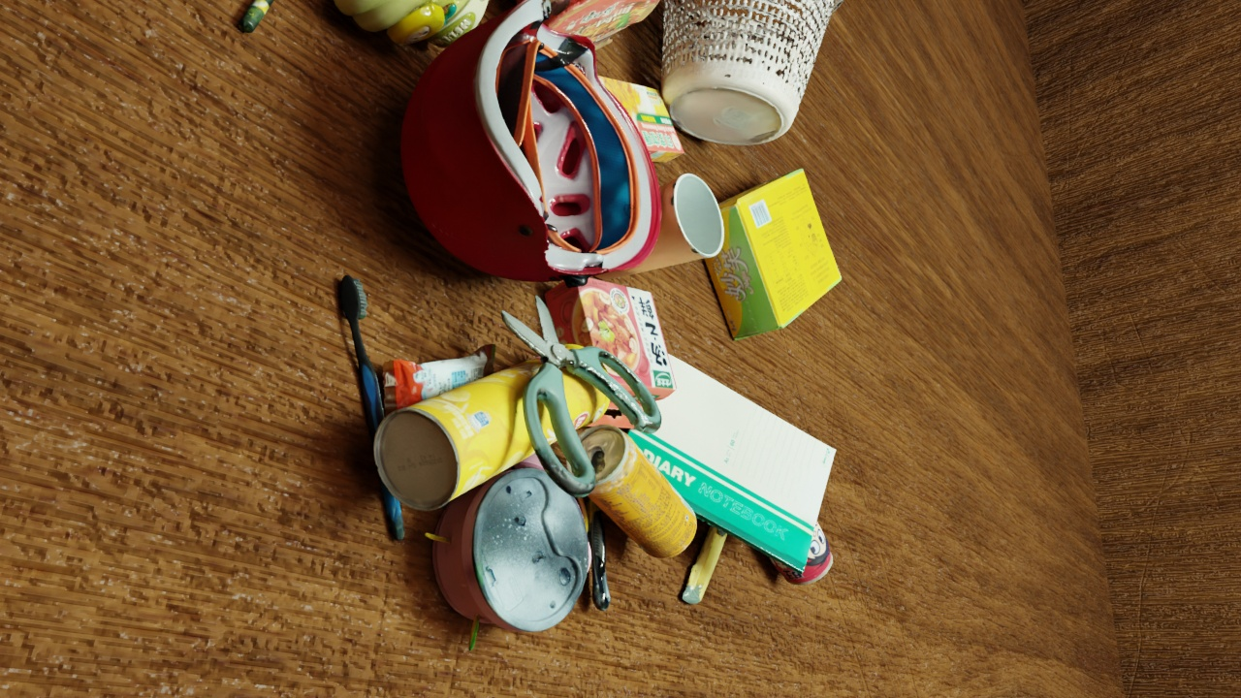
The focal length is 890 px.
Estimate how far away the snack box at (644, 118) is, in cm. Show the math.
Edge pixels: (611, 78), (666, 162)
True size across the line of sight: about 10.3 cm
Size in pixels = sqrt((666 - 611)^2 + (162 - 78)^2) = 100 px
Depth = focal length * true size / size in pixels = 890 * 10.3 / 100 = 91.7 cm
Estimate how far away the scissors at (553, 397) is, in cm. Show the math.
Edge pixels: (535, 297), (658, 429)
True size across the line of sight: about 13.3 cm
Size in pixels = sqrt((658 - 535)^2 + (429 - 297)^2) = 180 px
Depth = focal length * true size / size in pixels = 890 * 13.3 / 180 = 65.8 cm
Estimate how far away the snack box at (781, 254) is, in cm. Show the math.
Edge pixels: (740, 193), (787, 326)
True size across the line of sight: about 17.2 cm
Size in pixels = sqrt((787 - 740)^2 + (326 - 193)^2) = 141 px
Depth = focal length * true size / size in pixels = 890 * 17.2 / 141 = 108.6 cm
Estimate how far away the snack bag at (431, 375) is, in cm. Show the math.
Edge pixels: (383, 389), (495, 350)
True size across the line of sight: about 8.9 cm
Size in pixels = sqrt((495 - 383)^2 + (389 - 350)^2) = 119 px
Depth = focal length * true size / size in pixels = 890 * 8.9 / 119 = 66.6 cm
